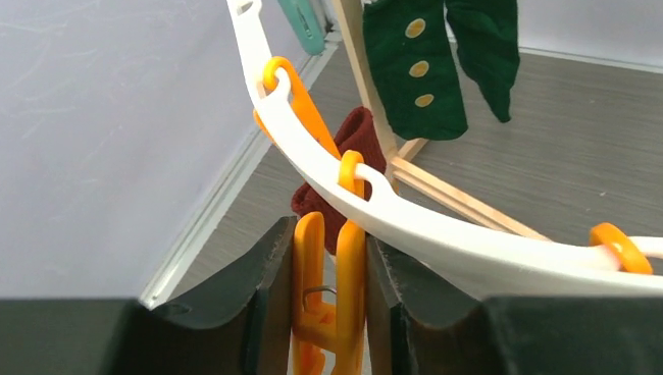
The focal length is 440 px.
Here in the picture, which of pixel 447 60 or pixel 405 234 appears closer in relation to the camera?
pixel 405 234

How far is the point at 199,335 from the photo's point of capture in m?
0.043

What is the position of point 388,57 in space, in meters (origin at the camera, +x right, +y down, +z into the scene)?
(0.053, -0.121, 0.405)

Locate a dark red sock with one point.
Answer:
(350, 142)

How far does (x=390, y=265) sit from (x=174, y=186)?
641 mm

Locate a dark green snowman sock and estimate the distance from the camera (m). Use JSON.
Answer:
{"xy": [413, 48], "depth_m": 0.401}

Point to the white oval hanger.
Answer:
[420,232]

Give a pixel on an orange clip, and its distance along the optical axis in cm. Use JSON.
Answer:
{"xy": [325, 334], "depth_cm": 12.6}

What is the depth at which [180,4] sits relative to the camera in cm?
59.6

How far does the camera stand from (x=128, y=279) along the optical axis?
0.665 meters

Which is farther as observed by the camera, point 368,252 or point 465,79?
point 465,79

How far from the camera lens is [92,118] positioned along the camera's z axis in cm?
54.6

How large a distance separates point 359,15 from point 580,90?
387mm

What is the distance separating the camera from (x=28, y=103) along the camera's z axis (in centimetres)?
48.0

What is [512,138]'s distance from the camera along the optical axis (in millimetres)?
598

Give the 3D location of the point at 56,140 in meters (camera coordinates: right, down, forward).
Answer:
(-0.324, -0.056, 0.518)

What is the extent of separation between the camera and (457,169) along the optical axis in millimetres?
597

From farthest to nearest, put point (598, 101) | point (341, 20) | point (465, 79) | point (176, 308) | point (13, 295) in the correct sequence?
point (465, 79) → point (598, 101) → point (13, 295) → point (341, 20) → point (176, 308)

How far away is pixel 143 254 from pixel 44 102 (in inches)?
10.67

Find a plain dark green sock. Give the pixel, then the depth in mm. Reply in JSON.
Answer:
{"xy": [486, 17], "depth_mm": 395}

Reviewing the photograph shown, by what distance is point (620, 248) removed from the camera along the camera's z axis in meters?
0.099

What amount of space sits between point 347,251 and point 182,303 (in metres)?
0.057
